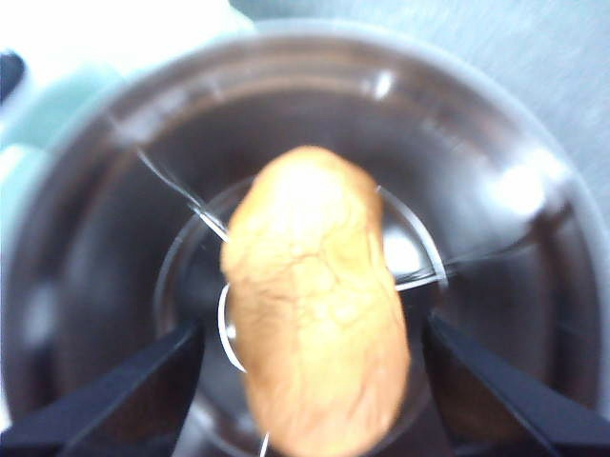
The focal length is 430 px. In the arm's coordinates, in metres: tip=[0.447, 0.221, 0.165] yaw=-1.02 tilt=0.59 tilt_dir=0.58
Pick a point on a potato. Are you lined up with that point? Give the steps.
Potato: at (319, 347)
Spot straight below the gripper: (316, 330)
Error right in the picture ~ 0.001 m
Error up in the picture ~ -0.004 m
Picture right, in the arm's axes = (cos(yaw), sin(yaw)) = (cos(-1.02), sin(-1.02)) = (0.523, -0.852)
Picture up, in the arm's axes = (-sin(yaw), cos(yaw)) = (0.852, 0.523)
Move = error right * picture right + error up * picture up = 0.001 * (0.523, -0.852) + (-0.004) * (0.852, 0.523) = (-0.003, -0.003) m
New position = tip + move = (0.447, 0.221) + (-0.003, -0.003) = (0.444, 0.218) m
Distance to move = sqrt((-0.003)**2 + (-0.003)**2) = 0.004 m
Lined up (within 0.02 m)? 0.004 < 0.02, so yes
